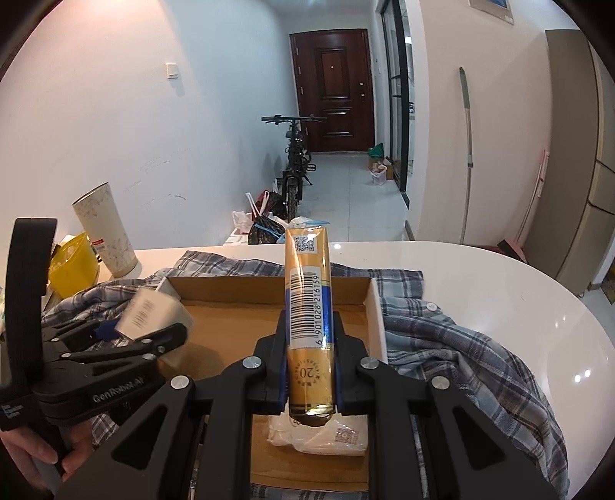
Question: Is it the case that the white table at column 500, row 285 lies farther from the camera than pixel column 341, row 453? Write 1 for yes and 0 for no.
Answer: 1

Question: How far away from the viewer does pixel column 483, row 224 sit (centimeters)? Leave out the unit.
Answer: 116

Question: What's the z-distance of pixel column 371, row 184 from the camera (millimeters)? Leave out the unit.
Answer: 2458

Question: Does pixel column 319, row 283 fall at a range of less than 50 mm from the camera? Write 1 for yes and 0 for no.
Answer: 0

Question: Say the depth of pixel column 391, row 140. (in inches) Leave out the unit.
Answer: 93

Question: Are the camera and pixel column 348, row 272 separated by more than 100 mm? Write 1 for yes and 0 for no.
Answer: 1

